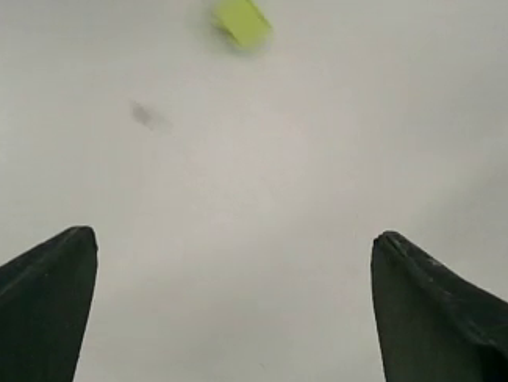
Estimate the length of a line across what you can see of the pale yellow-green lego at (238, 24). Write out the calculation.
True span: about 2.4 cm
Endpoints: (228, 36), (256, 7)
Span in pixels = sqrt((256 - 228)^2 + (36 - 7)^2) = 40 px
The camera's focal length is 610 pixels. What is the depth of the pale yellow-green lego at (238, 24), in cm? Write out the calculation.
Depth = focal length * true span / span in pixels = 610 * 2.4 / 40 = 36.6 cm
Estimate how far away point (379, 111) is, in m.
0.442
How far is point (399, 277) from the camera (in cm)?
12.0
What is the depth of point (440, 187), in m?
0.459
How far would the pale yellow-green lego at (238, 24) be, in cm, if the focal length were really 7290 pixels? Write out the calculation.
Depth = focal length * true span / span in pixels = 7290 * 2.4 / 40 = 437.4 cm
